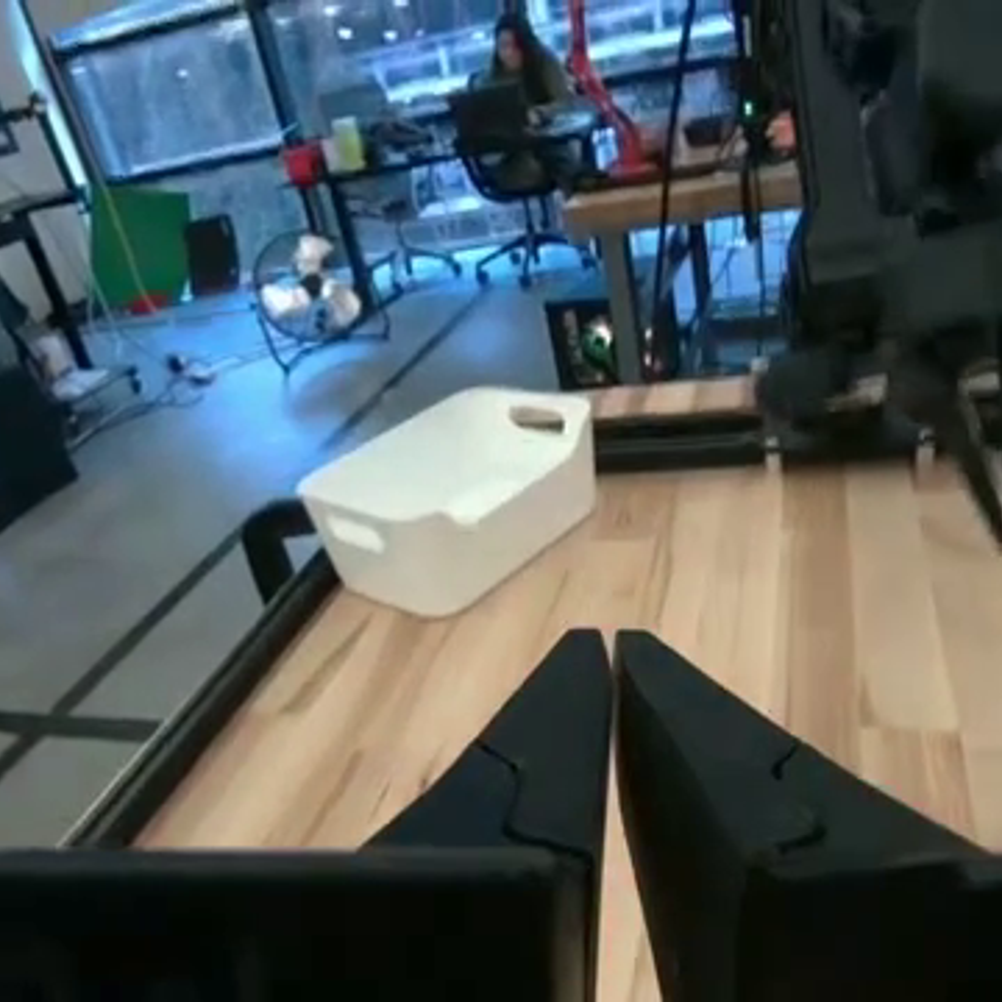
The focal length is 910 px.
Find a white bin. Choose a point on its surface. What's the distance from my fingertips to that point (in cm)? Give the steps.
Where the fingertips would meet: pixel (613, 667), depth ≈ 11.0 cm
White bin: pixel (446, 516), depth ≈ 56.8 cm
Ahead = object depth − fingertip depth = 56.8 − 11.0 = 45.8 cm
Right of the fingertips ≈ -6.2 cm
Down from the fingertips ≈ -1.5 cm
Total distance = √(ahead² + right² + down²) = √(45.8² + (-6.2)² + (-1.5)²) = 46.2 cm
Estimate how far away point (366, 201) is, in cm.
497.1
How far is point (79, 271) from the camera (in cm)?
478.8
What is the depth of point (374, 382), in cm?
391.3
